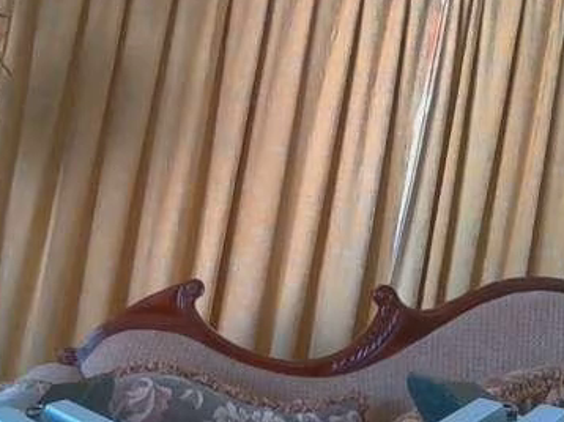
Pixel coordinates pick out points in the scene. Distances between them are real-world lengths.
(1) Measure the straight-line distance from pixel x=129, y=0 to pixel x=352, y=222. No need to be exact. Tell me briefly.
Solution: About 1.2 m apart.
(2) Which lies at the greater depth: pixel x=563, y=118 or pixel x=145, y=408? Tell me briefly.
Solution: Probably pixel x=563, y=118.
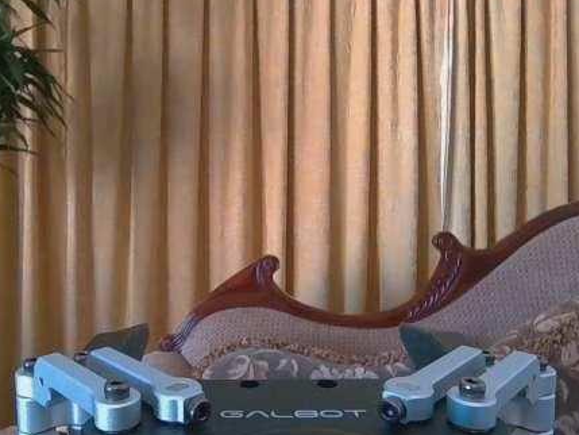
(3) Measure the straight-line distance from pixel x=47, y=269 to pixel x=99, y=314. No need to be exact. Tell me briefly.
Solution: About 0.3 m apart.
